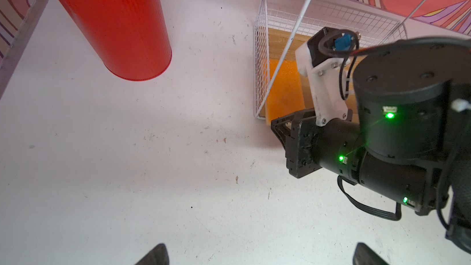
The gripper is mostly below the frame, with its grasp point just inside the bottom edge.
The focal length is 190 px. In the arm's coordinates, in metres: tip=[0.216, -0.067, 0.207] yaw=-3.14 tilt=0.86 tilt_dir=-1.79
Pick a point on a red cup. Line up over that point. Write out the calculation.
Red cup: pixel (112, 7)
Where the gripper would land: (224, 236)
Error right in the picture ≈ -0.142 m
Error up in the picture ≈ 0.218 m
Picture right, in the arm's axes = (cos(yaw), sin(yaw)) = (cos(-3.14), sin(-3.14)) = (-1.000, -0.002)
Picture up, in the arm's axes = (-sin(yaw), cos(yaw)) = (0.002, -1.000)
Move = error right · picture right + error up · picture up = -0.142 · (-1.000, -0.002) + 0.218 · (0.002, -1.000) = (0.142, -0.218) m
New position = tip + move = (0.216, -0.067) + (0.142, -0.218) = (0.358, -0.285) m
Distance to move = √(0.142² + (-0.218)²) = 0.260 m
Lined up before the move (within 0.02 m)? 0.260 ≥ 0.02, so no
